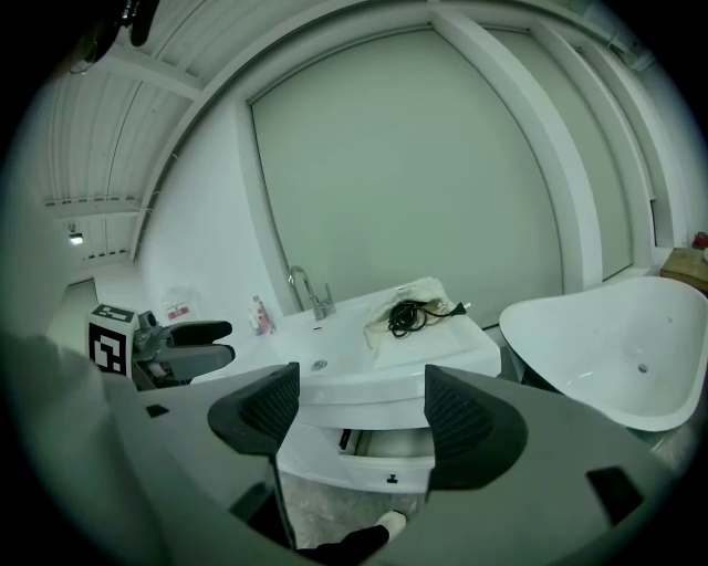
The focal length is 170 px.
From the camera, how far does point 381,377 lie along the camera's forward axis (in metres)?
0.241

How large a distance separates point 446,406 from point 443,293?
0.383 meters

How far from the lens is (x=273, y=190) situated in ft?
2.966

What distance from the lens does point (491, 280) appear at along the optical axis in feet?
2.271

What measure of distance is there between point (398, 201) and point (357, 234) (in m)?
0.259

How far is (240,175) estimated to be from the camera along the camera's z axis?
0.759 m

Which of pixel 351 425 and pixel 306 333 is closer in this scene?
pixel 351 425

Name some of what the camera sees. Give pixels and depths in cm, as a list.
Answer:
- bag [412, 301]: 42.6 cm

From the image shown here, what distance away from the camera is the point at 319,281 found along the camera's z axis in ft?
3.063

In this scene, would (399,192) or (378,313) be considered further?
(399,192)

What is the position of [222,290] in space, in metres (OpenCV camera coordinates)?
(-0.908, 0.054, 0.964)

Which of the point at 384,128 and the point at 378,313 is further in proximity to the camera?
the point at 384,128

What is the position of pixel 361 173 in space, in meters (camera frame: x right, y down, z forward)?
(0.027, -0.556, 0.759)

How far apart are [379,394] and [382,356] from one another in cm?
10.0

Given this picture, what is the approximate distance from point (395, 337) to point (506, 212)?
818 mm

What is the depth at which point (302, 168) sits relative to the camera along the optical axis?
83.1 centimetres

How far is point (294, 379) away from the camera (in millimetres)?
84

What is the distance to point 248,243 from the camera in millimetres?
821
